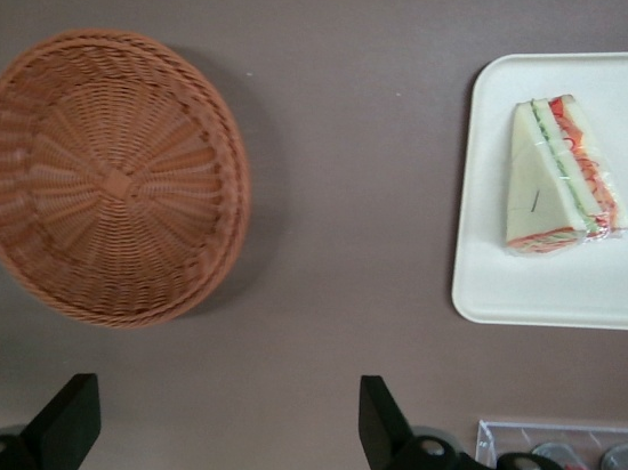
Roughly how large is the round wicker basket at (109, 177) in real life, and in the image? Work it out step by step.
Actual size: about 28.7 cm
Edges: (4, 72), (216, 284)
Apparent size = sqrt((216 - 4)^2 + (284 - 72)^2) = 300 px
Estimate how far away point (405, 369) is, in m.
0.50
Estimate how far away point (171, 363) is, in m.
0.53
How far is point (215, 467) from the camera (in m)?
0.56
